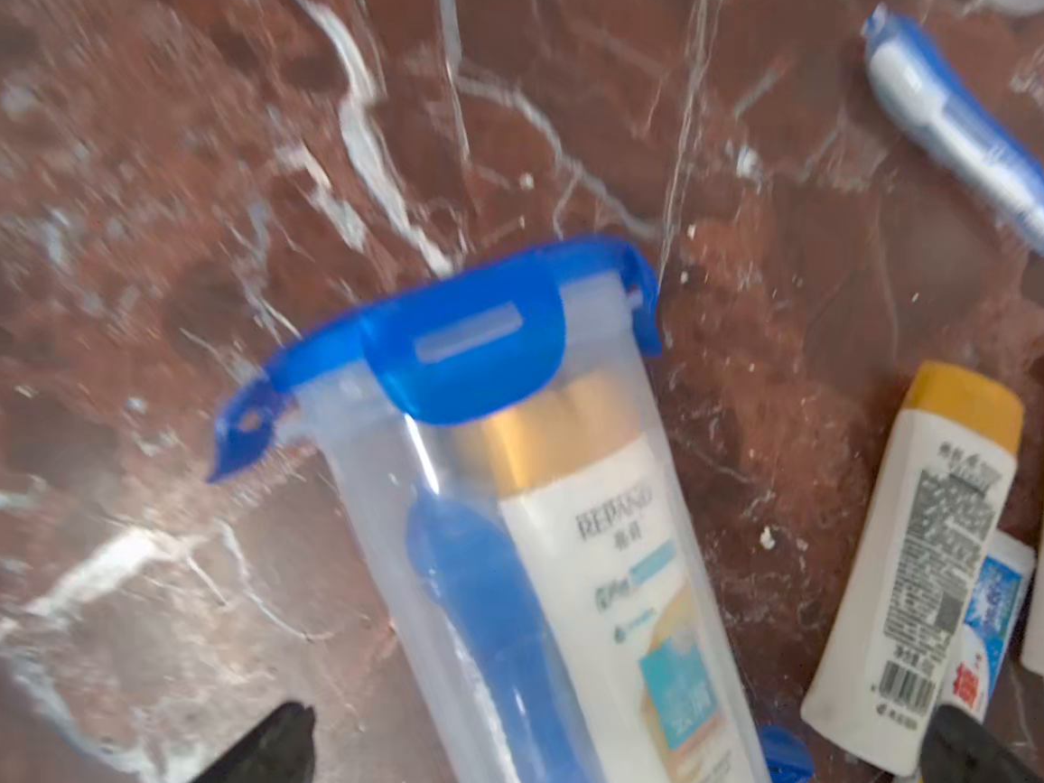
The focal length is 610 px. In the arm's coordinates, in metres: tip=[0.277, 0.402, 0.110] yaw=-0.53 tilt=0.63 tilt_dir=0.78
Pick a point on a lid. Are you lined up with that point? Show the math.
Lid: pixel (461, 346)
Spot straight below the gripper: (585, 661)
Gap right in the picture ≈ -0.027 m
Gap up in the picture ≈ 0.056 m
Picture right, in the arm's axes = (cos(yaw), sin(yaw)) = (cos(-0.53), sin(-0.53)) = (0.863, -0.506)
Picture up, in the arm's axes = (-sin(yaw), cos(yaw)) = (0.506, 0.863)
Move = gap right · picture right + gap up · picture up = -0.027 · (0.863, -0.506) + 0.056 · (0.506, 0.863) = (0.005, 0.062) m
Goal = tip + move = (0.277, 0.402) + (0.005, 0.062) = (0.282, 0.464) m
Distance to move = √(0.005² + 0.062²) = 0.062 m
Lined up (within 0.02 m)? 0.062 ≥ 0.02, so no
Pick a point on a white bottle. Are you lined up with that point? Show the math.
White bottle: pixel (949, 466)
Spot straight below the gripper: (585, 661)
Gap right in the picture ≈ 0.122 m
Gap up in the picture ≈ 0.040 m
Picture right, in the arm's axes = (cos(yaw), sin(yaw)) = (cos(-0.53), sin(-0.53)) = (0.863, -0.506)
Picture up, in the arm's axes = (-sin(yaw), cos(yaw)) = (0.506, 0.863)
Move = gap right · picture right + gap up · picture up = 0.122 · (0.863, -0.506) + 0.040 · (0.506, 0.863) = (0.126, -0.027) m
Goal = tip + move = (0.277, 0.402) + (0.126, -0.027) = (0.403, 0.375) m
Distance to move = √(0.126² + (-0.027)²) = 0.129 m
Lined up (within 0.02 m)? 0.129 ≥ 0.02, so no
